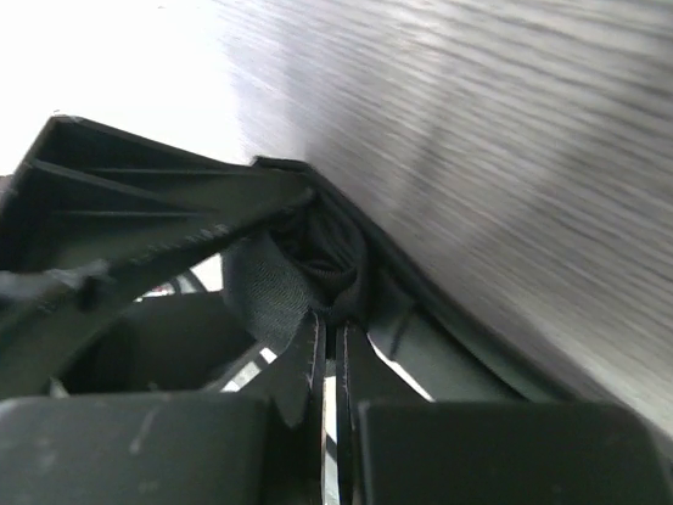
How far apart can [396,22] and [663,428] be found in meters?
0.105

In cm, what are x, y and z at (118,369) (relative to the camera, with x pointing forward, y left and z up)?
(17.2, 7.9, -4.2)

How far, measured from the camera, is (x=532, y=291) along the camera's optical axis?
11.0 centimetres

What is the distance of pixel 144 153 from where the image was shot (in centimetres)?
14.8

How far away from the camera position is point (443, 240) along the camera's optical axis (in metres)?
0.128

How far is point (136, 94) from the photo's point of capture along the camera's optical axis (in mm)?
303

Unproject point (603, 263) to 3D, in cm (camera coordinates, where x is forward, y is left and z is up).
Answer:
(9.2, -5.2, -0.2)

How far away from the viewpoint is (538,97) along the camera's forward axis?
0.288 feet

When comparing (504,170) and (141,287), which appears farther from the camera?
(141,287)

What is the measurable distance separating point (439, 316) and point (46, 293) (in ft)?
0.324

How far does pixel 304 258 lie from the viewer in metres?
0.159

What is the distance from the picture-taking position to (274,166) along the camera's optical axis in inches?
6.45

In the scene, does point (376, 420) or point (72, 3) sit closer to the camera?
point (376, 420)

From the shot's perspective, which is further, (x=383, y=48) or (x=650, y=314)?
(x=383, y=48)

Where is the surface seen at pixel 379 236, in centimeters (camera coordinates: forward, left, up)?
(14.7, -1.3, 0.5)

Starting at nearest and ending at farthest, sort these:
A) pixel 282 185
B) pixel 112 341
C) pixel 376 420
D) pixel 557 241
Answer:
pixel 376 420
pixel 557 241
pixel 282 185
pixel 112 341

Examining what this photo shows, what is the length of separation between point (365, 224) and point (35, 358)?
9.4 centimetres

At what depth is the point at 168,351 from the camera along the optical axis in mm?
178

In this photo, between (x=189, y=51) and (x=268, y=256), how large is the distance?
0.110 meters

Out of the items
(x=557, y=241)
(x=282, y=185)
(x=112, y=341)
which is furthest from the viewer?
(x=112, y=341)

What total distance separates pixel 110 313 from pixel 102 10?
9.34 inches

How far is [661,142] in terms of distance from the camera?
74 millimetres

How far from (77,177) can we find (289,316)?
7.3 cm
